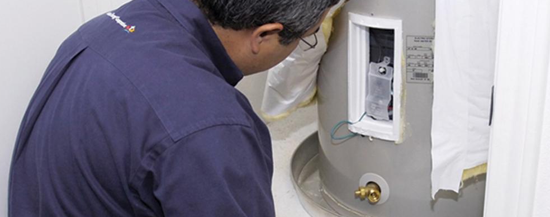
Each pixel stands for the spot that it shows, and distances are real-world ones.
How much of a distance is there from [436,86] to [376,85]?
165mm

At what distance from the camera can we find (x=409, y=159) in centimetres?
141

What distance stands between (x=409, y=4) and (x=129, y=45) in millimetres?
582

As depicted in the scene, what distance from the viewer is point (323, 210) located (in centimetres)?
152

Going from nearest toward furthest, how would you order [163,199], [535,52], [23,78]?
1. [163,199]
2. [535,52]
3. [23,78]

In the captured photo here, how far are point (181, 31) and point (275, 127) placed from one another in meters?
1.11

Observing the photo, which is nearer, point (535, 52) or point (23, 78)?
point (535, 52)

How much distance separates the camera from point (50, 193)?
3.02 ft

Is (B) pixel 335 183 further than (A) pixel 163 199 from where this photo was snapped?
Yes

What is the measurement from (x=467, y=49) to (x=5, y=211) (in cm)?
80

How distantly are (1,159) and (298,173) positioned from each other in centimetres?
83

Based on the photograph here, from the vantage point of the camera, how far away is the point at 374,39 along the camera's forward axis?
1371mm

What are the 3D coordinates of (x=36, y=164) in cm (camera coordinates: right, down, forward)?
(-32, 8, 96)

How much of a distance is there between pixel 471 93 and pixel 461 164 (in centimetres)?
15

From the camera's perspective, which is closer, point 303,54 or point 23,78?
point 23,78

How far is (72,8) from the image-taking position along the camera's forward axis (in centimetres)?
127

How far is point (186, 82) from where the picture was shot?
82 cm

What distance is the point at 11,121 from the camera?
1109 millimetres

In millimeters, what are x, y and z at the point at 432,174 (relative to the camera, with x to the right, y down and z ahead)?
(302, 127, 1353)

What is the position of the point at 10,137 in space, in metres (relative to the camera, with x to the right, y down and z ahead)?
(-0.41, 0.05, 1.11)

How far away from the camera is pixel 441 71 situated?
124 centimetres

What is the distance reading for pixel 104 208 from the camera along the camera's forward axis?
2.93ft

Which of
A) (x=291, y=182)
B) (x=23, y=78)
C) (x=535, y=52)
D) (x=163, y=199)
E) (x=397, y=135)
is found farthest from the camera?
(x=291, y=182)
